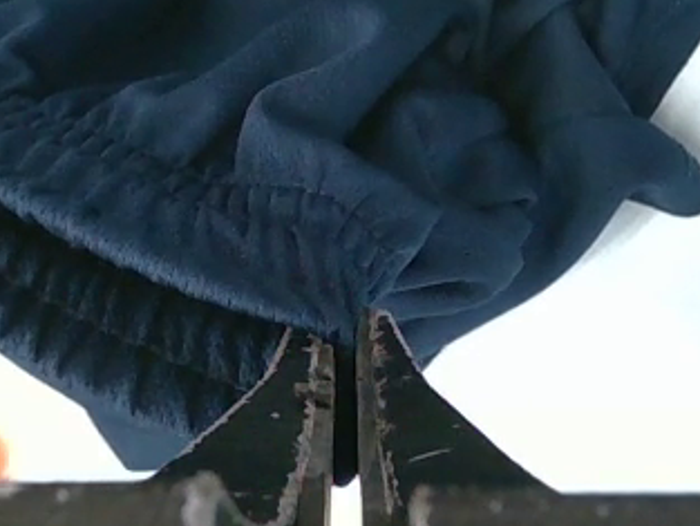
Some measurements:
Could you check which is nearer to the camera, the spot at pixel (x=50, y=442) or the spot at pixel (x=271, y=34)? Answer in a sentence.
It's the spot at pixel (x=271, y=34).
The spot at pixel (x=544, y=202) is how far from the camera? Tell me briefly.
Roughly 22.6 cm from the viewpoint.
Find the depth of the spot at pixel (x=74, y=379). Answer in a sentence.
It's roughly 16.4 cm from the lens.
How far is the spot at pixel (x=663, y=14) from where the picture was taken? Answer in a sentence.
That's 22.7 cm.
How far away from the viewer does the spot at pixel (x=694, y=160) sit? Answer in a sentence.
The spot at pixel (x=694, y=160) sits about 22.2 cm away.
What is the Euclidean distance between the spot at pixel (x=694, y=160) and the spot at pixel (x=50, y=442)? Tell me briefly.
Estimated: 24.5 cm.
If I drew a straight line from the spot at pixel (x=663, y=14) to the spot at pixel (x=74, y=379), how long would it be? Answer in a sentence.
It comes to 17.2 cm.
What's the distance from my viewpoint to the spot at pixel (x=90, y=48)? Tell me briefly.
Looks like 23.5 cm.
